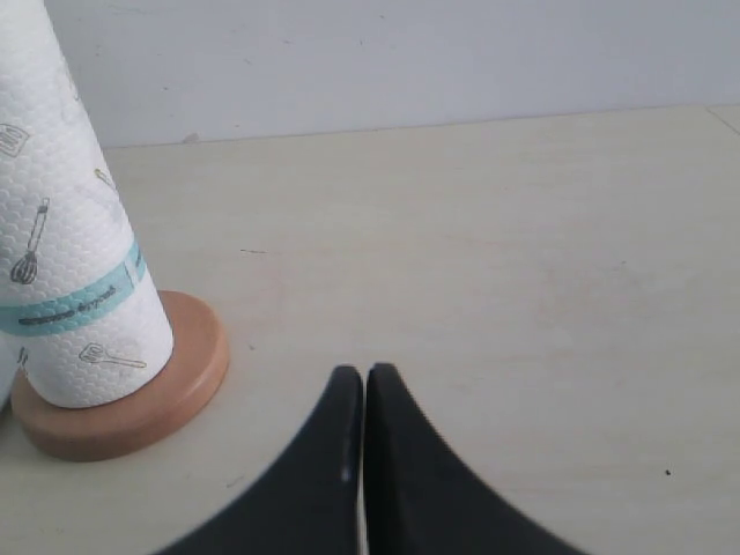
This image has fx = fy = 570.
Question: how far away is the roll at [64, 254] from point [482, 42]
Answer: Around 48.3 cm.

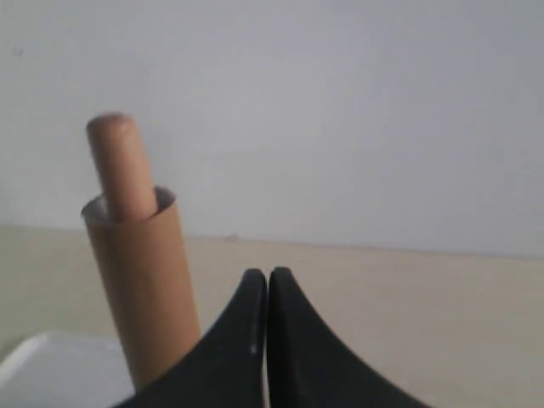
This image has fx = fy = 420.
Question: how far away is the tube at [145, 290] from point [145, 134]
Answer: Around 43.4 cm.

